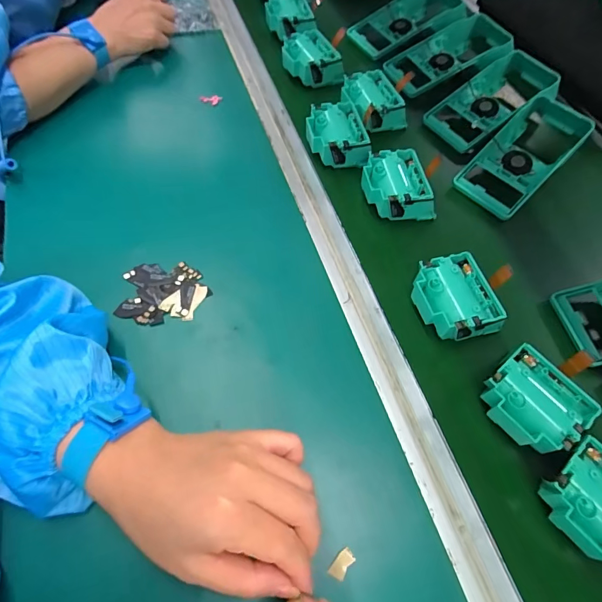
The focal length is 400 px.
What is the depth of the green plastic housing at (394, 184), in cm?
45.0
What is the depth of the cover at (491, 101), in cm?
53.6
